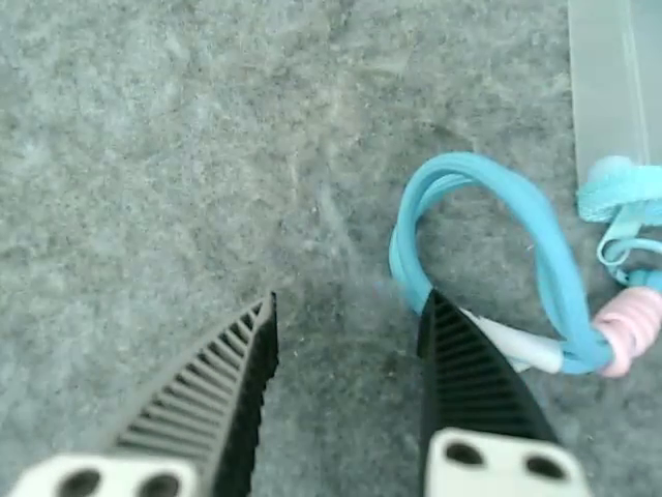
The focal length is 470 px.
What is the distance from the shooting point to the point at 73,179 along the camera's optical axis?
155mm

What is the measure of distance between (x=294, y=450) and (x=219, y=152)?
0.326 feet

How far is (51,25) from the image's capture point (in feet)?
0.523

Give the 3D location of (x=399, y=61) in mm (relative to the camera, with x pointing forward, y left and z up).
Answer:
(161, -27, 63)

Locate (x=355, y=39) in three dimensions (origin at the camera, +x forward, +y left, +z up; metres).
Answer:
(0.162, -0.011, 0.071)

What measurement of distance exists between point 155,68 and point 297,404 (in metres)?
0.120

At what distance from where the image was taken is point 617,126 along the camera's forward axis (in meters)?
0.157

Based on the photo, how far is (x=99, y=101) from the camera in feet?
0.516

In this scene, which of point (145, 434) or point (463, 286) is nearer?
point (145, 434)

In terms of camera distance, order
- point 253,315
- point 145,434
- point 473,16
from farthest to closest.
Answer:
point 473,16 → point 253,315 → point 145,434

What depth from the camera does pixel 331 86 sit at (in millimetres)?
160

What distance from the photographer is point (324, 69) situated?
6.30 inches

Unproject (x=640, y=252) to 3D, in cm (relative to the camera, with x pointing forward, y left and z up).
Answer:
(14.9, -10.1, -0.2)

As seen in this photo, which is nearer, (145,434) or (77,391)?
(145,434)

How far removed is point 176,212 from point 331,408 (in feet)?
0.265

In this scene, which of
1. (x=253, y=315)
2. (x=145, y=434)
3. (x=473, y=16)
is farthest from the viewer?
(x=473, y=16)

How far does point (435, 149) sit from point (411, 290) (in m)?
0.050

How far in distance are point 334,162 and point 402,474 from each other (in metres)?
0.103

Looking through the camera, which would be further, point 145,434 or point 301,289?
point 301,289

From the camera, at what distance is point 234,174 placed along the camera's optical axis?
0.156 metres

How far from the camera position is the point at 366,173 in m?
0.157

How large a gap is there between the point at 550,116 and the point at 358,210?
0.073 meters

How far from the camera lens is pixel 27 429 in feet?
0.482
